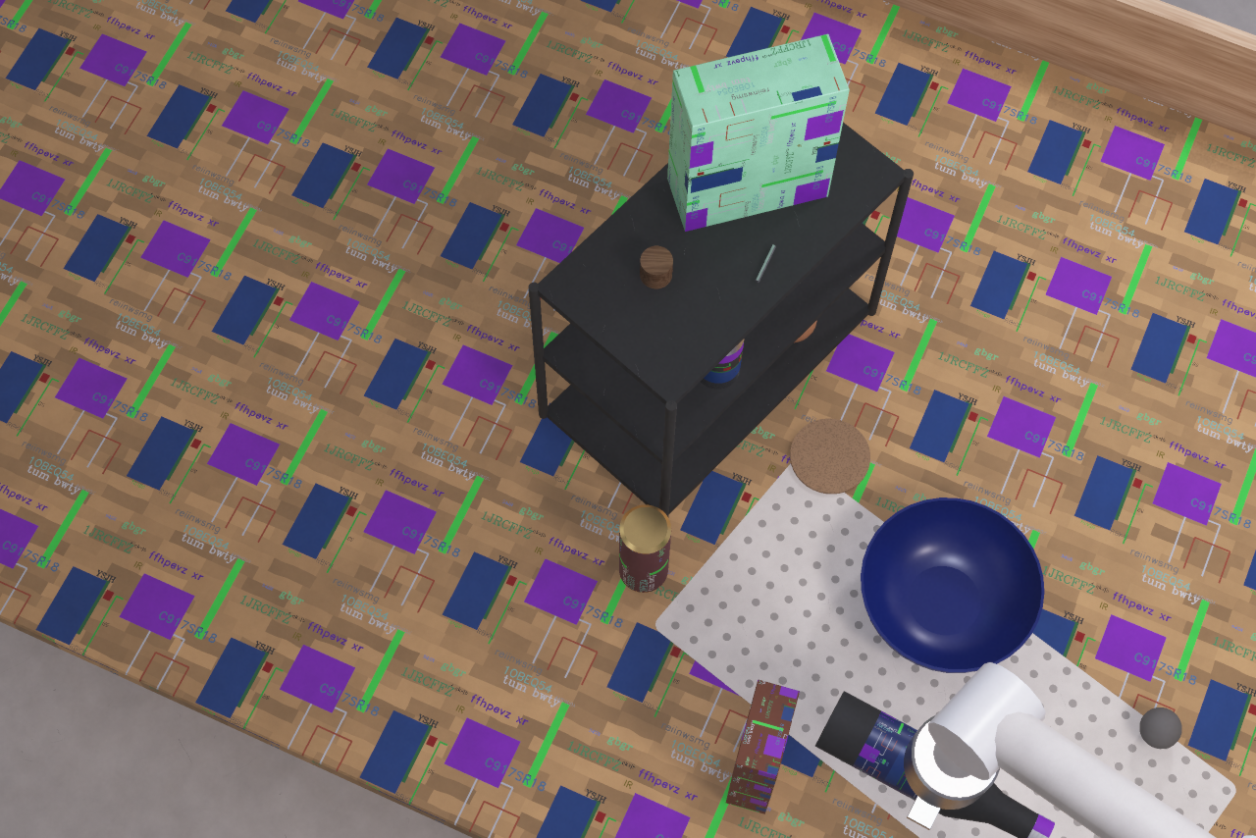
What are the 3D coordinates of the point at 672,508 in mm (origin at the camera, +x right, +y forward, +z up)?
(49, 2215, -98)

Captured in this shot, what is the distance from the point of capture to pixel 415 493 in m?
2.227

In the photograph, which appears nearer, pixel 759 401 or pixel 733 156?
pixel 733 156

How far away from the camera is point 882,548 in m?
2.171

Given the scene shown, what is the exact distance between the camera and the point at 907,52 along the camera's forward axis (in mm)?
2456

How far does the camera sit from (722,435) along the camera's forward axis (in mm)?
2246

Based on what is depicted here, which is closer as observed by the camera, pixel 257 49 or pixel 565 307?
pixel 565 307

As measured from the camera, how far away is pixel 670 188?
2022 mm

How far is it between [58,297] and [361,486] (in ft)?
1.391

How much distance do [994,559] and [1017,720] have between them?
51.6cm

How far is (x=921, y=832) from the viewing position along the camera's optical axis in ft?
6.841

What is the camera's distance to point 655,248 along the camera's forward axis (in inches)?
77.24

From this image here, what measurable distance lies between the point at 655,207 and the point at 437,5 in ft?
1.994

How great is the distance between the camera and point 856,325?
2305 mm

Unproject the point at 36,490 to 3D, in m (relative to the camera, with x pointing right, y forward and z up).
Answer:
(-0.647, 2.225, -0.078)

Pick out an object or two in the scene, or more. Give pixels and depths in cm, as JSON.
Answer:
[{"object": "box", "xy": [761, 746], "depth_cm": 194.6}, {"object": "ball", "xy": [1160, 728], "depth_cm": 208.8}]

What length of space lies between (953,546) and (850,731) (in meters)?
0.348

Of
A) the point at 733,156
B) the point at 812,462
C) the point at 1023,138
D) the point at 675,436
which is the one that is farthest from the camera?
the point at 1023,138
